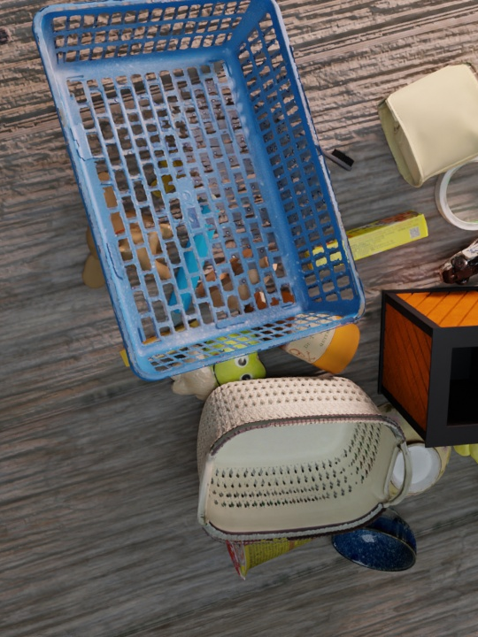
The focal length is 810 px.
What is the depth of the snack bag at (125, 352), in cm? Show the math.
Edge pixels: (120, 356), (198, 324)
Actual span ≈ 10.1 cm
Span in pixels = √((198 - 120)² + (356 - 324)²) = 84 px
Depth = focal length · actual span / span in pixels = 810 · 10.1 / 84 = 97.4 cm
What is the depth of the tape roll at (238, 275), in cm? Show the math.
Edge pixels: (194, 292), (279, 292)
Actual span ≈ 9.8 cm
Span in pixels = 279 - 194 = 85 px
Depth = focal length · actual span / span in pixels = 810 · 9.8 / 85 = 93.4 cm
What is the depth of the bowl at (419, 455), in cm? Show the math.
Edge pixels: (392, 406), (392, 493)
Actual span ≈ 11.4 cm
Span in pixels = 493 - 406 = 87 px
Depth = focal length · actual span / span in pixels = 810 · 11.4 / 87 = 106.1 cm
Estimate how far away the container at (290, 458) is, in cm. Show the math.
Edge pixels: (198, 476), (409, 476)
Actual span ≈ 25.0 cm
Span in pixels = 409 - 198 = 211 px
Depth = focal length · actual span / span in pixels = 810 · 25.0 / 211 = 96.0 cm
